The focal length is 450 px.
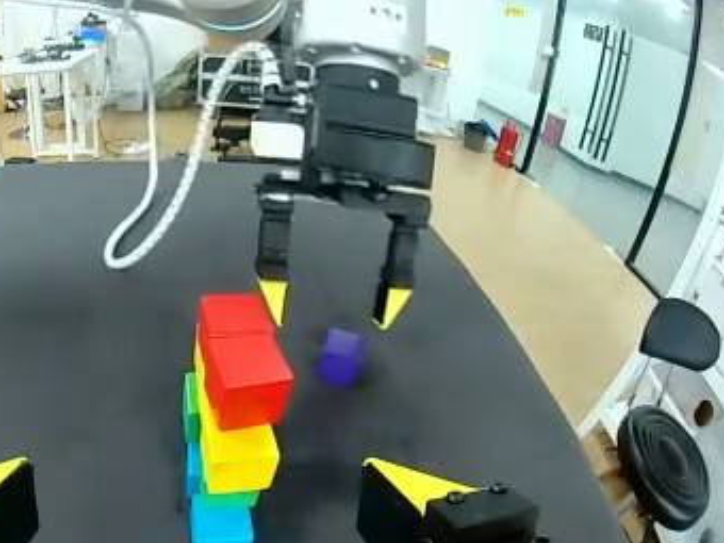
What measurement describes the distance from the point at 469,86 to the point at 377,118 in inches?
200.59

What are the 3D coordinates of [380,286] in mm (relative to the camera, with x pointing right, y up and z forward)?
(15, -12, 371)

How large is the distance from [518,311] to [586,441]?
76.8cm

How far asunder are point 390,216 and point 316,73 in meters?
0.120

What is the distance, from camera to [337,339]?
13.67 inches

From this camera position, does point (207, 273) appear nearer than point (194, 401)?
No

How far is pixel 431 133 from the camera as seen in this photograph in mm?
4775

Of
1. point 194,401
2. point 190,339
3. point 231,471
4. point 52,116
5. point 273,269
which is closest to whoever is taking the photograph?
point 231,471

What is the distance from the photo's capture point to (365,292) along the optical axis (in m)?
0.468

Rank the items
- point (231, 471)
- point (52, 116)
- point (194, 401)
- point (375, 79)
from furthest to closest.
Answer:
point (52, 116) → point (375, 79) → point (194, 401) → point (231, 471)

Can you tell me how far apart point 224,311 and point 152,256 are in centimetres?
26.5

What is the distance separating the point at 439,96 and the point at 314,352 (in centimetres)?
487.9

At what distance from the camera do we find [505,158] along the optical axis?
4.505 meters

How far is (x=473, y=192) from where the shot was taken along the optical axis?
3385mm

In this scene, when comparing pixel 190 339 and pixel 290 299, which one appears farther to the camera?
pixel 290 299

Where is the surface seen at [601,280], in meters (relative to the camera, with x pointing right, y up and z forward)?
(1.659, -0.019, 2.754)

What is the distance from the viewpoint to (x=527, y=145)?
4.441 m

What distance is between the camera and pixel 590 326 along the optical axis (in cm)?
220.0

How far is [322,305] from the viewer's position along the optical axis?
0.431 m

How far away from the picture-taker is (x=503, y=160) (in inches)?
178.06

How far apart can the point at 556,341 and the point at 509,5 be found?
399.5cm

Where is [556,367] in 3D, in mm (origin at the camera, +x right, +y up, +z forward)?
(878, -380, 1816)

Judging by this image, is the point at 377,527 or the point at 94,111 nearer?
the point at 377,527
